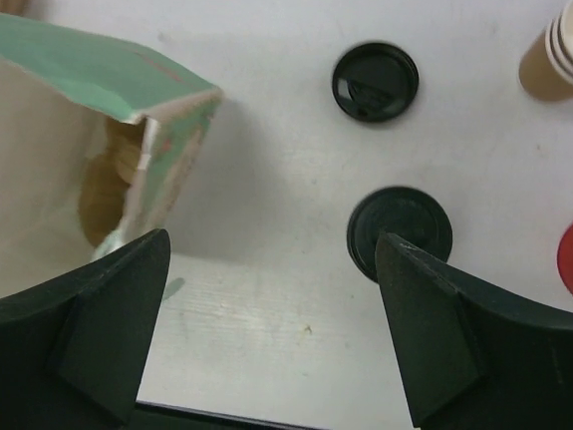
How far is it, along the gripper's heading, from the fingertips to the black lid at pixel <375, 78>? Roughly 11.4 inches
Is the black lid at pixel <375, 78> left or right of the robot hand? Right
